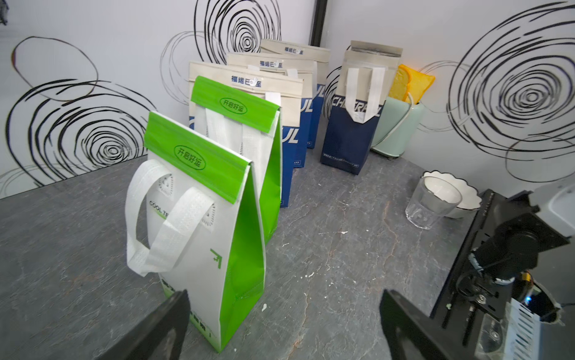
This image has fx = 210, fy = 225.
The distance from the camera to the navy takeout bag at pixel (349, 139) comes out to 55.0cm.
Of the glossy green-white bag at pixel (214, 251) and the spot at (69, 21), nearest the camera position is the glossy green-white bag at pixel (214, 251).
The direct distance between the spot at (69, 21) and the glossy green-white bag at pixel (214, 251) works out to 56.4cm.
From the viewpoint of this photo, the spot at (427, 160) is 71.1cm away.
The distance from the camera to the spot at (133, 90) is 53.3cm.
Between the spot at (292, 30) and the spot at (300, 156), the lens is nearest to the spot at (300, 156).
